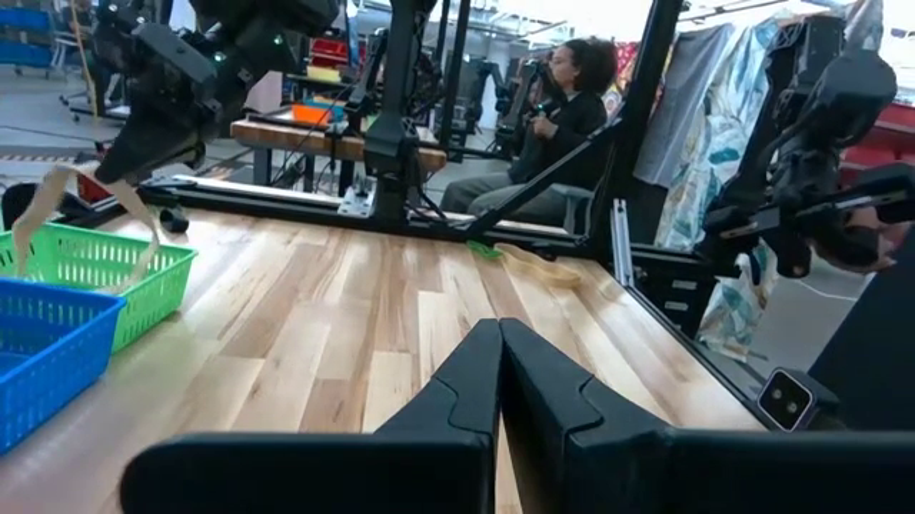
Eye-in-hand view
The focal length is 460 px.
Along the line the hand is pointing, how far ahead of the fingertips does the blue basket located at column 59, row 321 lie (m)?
around 0.199 metres
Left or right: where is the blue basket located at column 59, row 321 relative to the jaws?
left
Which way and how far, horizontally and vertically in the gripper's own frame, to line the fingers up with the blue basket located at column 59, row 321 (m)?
0.301 metres left, 0.099 metres down
